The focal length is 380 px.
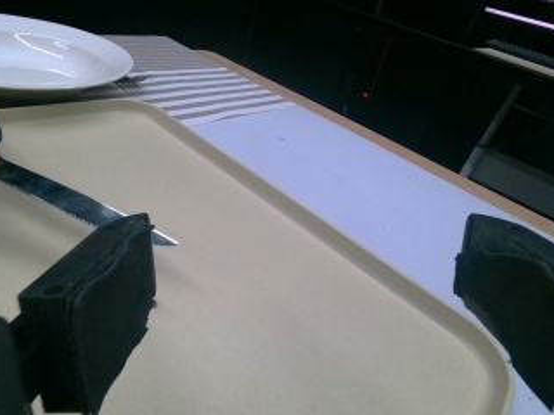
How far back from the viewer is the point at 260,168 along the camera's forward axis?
34.5 cm

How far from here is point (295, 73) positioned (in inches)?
64.83

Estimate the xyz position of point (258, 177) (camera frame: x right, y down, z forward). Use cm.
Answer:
(-1.5, -2.4, 30.3)

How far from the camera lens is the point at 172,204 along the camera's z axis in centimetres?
26.4

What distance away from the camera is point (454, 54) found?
1.062 m

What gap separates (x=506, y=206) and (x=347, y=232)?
0.827 ft

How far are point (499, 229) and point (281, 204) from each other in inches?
8.48

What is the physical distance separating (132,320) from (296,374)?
0.126 metres

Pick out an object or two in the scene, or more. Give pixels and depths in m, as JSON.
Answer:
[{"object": "tray", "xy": [272, 286], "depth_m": 0.226}]

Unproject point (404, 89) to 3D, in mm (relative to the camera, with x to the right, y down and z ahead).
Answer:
(578, -539, 1709)

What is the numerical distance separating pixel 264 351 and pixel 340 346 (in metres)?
0.043

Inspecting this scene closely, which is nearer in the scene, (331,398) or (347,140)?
(331,398)

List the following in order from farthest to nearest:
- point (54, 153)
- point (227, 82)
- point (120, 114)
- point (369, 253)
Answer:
point (227, 82) → point (120, 114) → point (54, 153) → point (369, 253)

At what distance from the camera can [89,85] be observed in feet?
1.053

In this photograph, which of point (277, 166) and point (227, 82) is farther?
point (227, 82)

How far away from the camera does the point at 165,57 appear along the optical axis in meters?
0.545

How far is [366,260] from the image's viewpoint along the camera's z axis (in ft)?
0.840

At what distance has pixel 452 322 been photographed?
226 mm
